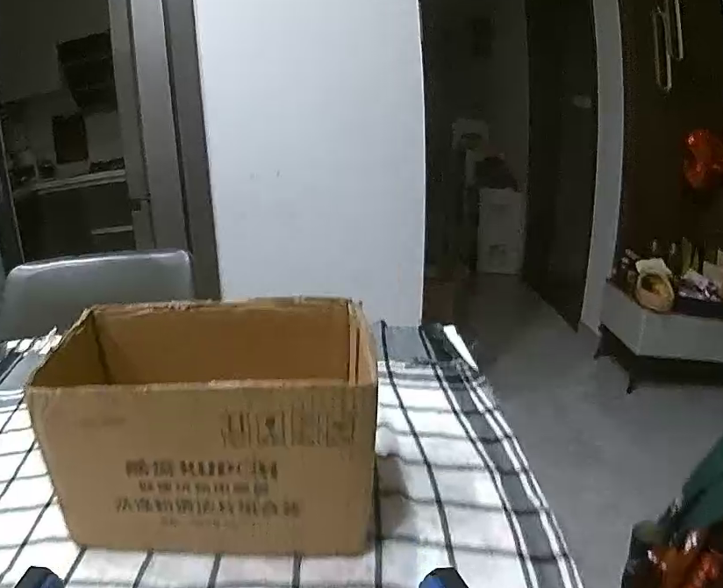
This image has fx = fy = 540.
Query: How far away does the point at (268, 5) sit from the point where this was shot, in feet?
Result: 4.3 ft
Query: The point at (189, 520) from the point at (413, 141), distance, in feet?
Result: 4.3 ft
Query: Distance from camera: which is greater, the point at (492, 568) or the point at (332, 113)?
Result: the point at (332, 113)
